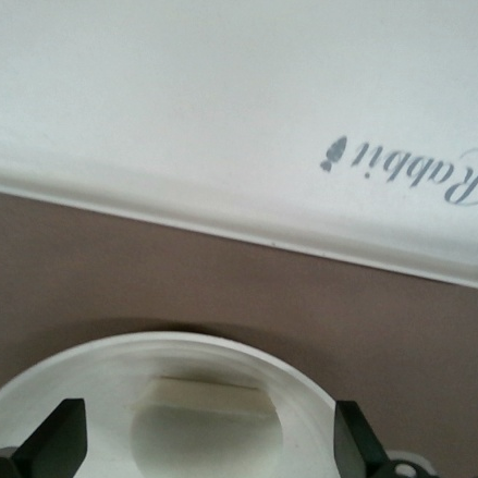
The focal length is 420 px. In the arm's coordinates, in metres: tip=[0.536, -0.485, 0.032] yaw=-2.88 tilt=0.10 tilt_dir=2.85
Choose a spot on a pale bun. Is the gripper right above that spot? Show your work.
Pale bun: at (206, 463)
Going straight down, the gripper lands at: (209, 412)
Error right in the picture ≈ -0.002 m
Error up in the picture ≈ -0.023 m
Picture right, in the arm's axes = (cos(yaw), sin(yaw)) = (cos(-2.88), sin(-2.88)) = (-0.966, -0.259)
Picture up, in the arm's axes = (-sin(yaw), cos(yaw)) = (0.259, -0.966)
Move = error right × picture right + error up × picture up = -0.002 × (-0.966, -0.259) + (-0.023) × (0.259, -0.966) = (-0.004, 0.023) m
Goal = tip + move = (0.536, -0.485) + (-0.004, 0.023) = (0.532, -0.462) m
Length of the move = √((-0.004)² + 0.023²) = 0.023 m
Lined up (within 0.02 m)? 0.023 ≥ 0.02, so no
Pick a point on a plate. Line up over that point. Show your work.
Plate: at (5, 418)
Going straight down, the gripper lands at: (209, 412)
Error right in the picture ≈ -0.087 m
Error up in the picture ≈ -0.003 m
Picture right, in the arm's axes = (cos(yaw), sin(yaw)) = (cos(-2.88), sin(-2.88)) = (-0.966, -0.259)
Picture up, in the arm's axes = (-sin(yaw), cos(yaw)) = (0.259, -0.966)
Move = error right × picture right + error up × picture up = -0.087 × (-0.966, -0.259) + (-0.003) × (0.259, -0.966) = (0.083, 0.025) m
Goal = tip + move = (0.536, -0.485) + (0.083, 0.025) = (0.619, -0.460) m
Length of the move = √(0.083² + 0.025²) = 0.087 m
Lined up already (within 0.02 m)? 0.087 ≥ 0.02, so no
